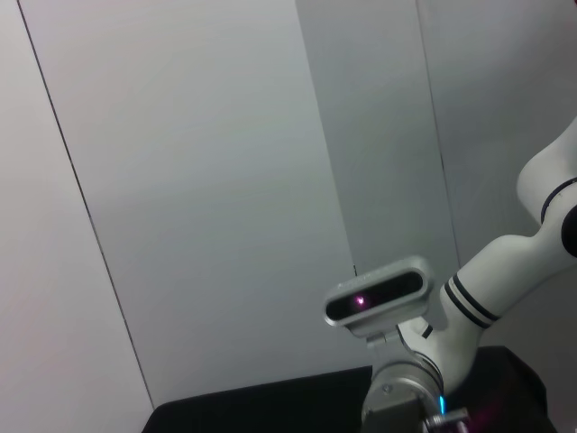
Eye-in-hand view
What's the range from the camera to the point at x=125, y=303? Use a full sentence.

The z-distance from the camera to the point at x=125, y=303 is 91.4 cm.

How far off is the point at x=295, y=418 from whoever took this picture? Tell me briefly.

The depth of the point at x=295, y=418 is 89.9 cm.

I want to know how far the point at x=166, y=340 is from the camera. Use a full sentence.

The picture puts the point at x=166, y=340 at a depth of 93.5 cm.

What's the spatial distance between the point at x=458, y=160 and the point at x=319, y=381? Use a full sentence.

The point at x=458, y=160 and the point at x=319, y=381 are 44.0 cm apart.

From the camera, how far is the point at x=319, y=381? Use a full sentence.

Relative to the camera, the point at x=319, y=381 sits at a depth of 94.2 cm.

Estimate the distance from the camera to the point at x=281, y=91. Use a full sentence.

Seen from the camera, the point at x=281, y=91 lies at a depth of 84.2 cm.

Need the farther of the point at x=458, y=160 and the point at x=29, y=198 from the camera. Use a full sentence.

Ranking the point at x=458, y=160 and the point at x=29, y=198 by depth, the farther comes out as the point at x=458, y=160.

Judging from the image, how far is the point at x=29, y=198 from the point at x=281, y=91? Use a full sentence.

A straight line from the point at x=29, y=198 to the point at x=281, y=91 would be 39.1 cm long.

